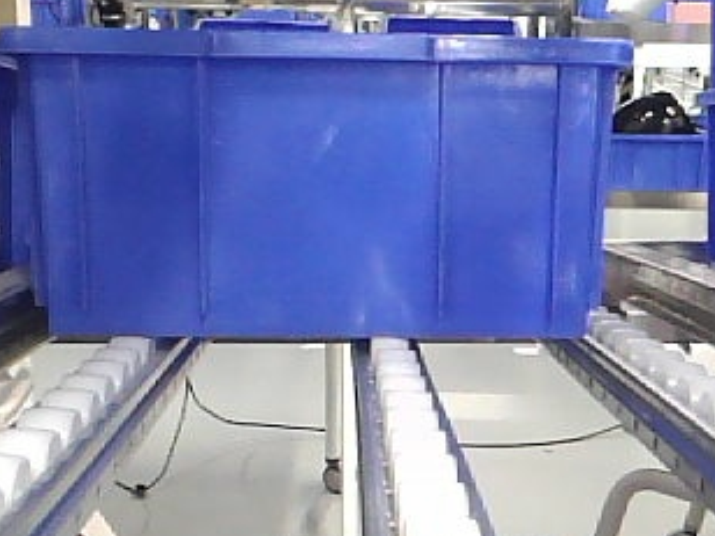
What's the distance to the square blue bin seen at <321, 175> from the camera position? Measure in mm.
The camera is 652 mm from the square blue bin seen at <321, 175>.
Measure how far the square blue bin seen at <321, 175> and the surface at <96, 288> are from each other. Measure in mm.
~149 mm
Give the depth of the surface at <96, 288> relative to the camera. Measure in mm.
That's 678 mm.
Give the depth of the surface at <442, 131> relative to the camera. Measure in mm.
649 mm, roughly.
